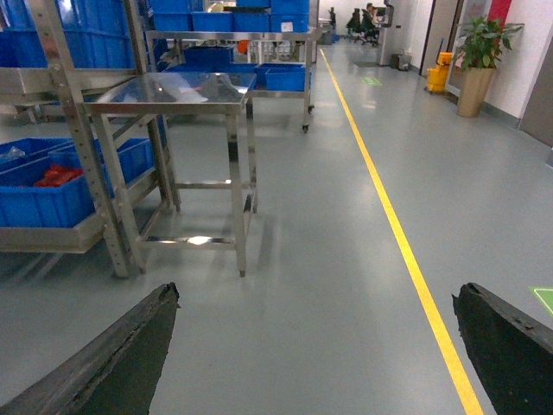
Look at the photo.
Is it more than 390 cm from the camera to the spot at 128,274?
no
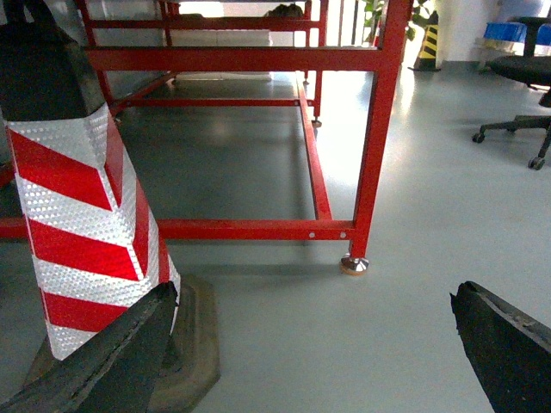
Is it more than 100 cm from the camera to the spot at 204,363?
no
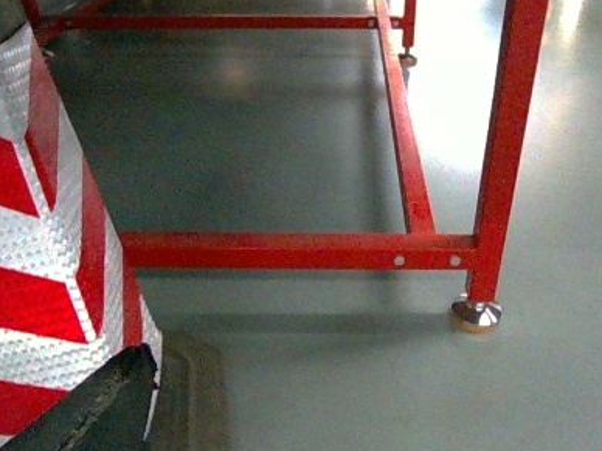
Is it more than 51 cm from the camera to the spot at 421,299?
yes
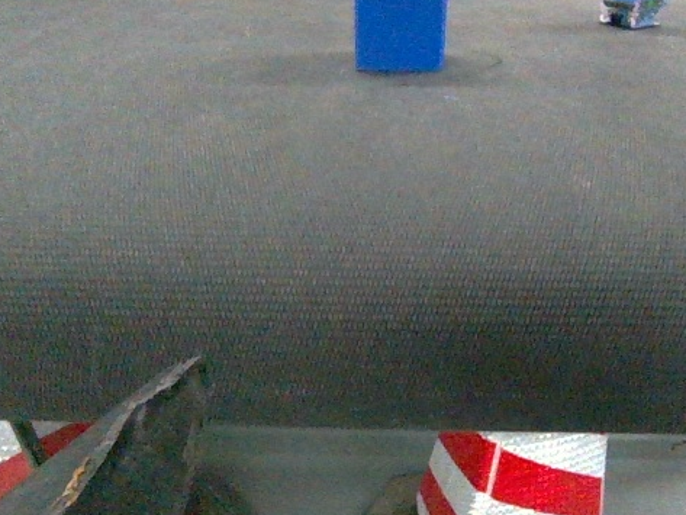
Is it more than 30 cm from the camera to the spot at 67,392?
no
